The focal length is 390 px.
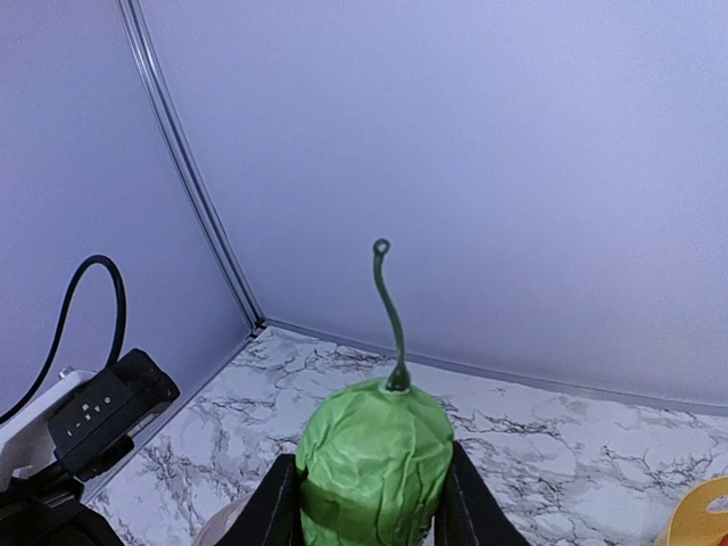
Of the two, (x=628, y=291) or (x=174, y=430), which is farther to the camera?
(x=174, y=430)

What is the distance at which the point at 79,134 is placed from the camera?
0.515 metres

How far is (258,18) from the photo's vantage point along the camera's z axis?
1.430 feet

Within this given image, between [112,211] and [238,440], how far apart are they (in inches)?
17.17

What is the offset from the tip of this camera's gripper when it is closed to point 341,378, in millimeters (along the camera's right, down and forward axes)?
(-21, 120, 516)

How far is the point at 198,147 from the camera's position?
65.5cm

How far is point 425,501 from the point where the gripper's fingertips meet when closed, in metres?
0.024

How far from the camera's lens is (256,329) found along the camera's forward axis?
0.825 meters

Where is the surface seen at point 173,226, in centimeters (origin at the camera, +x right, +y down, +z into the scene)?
(-34.2, -8.2, 68.6)

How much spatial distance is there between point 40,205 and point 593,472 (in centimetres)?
84.7

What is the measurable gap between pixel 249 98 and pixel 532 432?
59.8 cm

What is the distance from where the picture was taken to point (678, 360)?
0.360m

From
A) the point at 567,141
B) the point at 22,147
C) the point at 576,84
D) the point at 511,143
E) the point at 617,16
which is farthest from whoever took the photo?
the point at 22,147

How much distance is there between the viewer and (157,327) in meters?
0.665

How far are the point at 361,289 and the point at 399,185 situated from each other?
202mm

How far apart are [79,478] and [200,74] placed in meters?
0.613

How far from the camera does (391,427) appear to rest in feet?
0.252

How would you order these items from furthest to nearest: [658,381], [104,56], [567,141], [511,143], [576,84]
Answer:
[104,56], [658,381], [511,143], [567,141], [576,84]

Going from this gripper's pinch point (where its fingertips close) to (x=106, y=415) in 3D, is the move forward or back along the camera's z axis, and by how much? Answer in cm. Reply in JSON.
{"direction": "forward", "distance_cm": 1.7}

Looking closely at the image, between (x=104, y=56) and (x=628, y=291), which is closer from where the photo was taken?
(x=628, y=291)

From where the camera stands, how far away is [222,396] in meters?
0.641

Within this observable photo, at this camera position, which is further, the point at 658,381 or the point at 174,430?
the point at 174,430

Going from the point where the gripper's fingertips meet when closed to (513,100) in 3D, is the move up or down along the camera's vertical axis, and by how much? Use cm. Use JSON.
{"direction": "up", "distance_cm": 21.7}

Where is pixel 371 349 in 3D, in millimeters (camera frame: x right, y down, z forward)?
(28, 134, 653)

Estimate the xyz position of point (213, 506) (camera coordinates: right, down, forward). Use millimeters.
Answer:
(-193, 323, 446)

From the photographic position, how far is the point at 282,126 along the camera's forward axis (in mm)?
522

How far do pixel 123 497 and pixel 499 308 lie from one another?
63.8 cm
